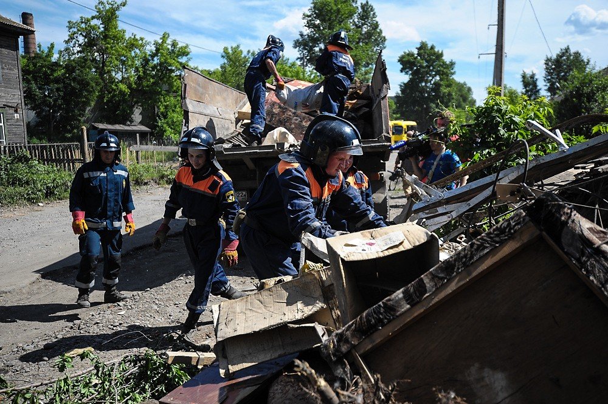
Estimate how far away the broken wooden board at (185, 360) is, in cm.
315.6
